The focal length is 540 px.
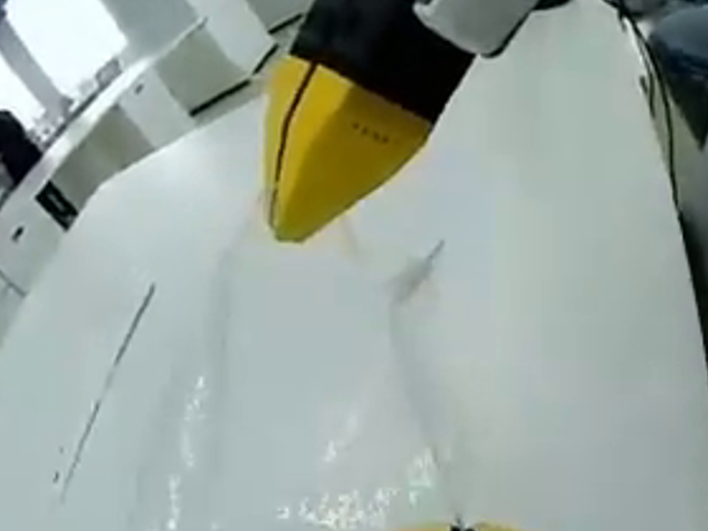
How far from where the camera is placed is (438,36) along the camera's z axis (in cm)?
11.2

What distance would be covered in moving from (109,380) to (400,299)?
381 mm

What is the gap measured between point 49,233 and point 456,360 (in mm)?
2635

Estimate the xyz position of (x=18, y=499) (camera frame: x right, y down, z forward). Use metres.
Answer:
(-0.440, 0.282, 0.533)

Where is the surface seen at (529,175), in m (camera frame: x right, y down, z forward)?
(0.141, -0.074, 0.413)

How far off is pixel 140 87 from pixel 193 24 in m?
0.917

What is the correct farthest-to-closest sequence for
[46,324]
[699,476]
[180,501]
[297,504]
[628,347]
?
[46,324] → [180,501] → [297,504] → [628,347] → [699,476]

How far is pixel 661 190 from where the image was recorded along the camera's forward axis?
0.327m

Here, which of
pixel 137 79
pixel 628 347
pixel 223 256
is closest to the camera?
pixel 628 347

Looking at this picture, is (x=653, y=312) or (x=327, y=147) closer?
(x=327, y=147)

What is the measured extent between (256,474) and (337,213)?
10.98 inches

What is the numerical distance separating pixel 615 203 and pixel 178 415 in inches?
15.86

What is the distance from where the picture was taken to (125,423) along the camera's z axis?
19.51 inches

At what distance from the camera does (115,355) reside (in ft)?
1.973

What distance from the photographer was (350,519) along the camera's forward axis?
29.5 cm

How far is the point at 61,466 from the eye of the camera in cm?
51.5

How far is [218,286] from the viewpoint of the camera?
0.562m

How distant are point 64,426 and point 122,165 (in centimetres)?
287.8

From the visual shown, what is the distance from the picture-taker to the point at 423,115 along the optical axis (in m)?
0.122

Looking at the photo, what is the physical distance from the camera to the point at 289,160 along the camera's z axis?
0.450 feet

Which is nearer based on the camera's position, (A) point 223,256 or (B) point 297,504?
(B) point 297,504

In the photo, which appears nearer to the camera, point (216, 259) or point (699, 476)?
point (699, 476)

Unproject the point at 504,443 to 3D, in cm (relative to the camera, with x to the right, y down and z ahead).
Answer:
(8.1, 9.9, 27.5)
